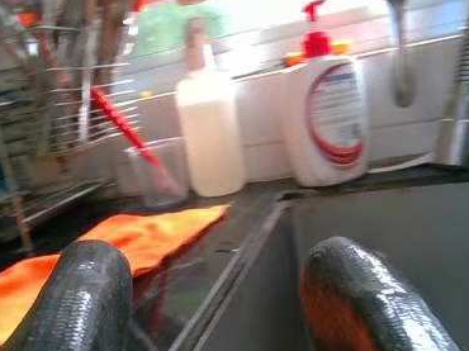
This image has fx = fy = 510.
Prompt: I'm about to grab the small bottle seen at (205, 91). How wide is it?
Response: roughly 66 mm

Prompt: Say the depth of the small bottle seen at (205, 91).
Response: roughly 574 mm

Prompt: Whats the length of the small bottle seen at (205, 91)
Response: roughly 199 mm

